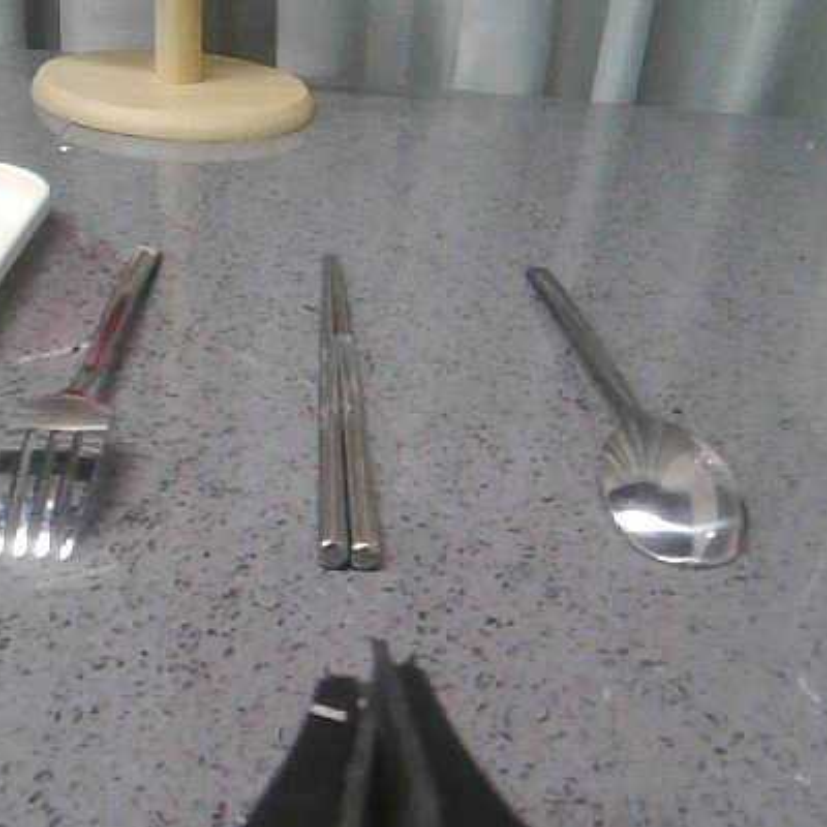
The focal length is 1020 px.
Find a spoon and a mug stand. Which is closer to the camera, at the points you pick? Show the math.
Spoon: at (644, 443), depth ≈ 29.1 cm
Mug stand: at (174, 94), depth ≈ 52.9 cm
Comparison: 29.1 < 52.9
Closer: spoon
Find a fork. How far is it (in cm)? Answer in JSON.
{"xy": [77, 414], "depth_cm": 25.1}
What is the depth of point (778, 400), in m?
0.324
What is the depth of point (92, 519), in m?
0.237
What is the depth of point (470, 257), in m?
0.404
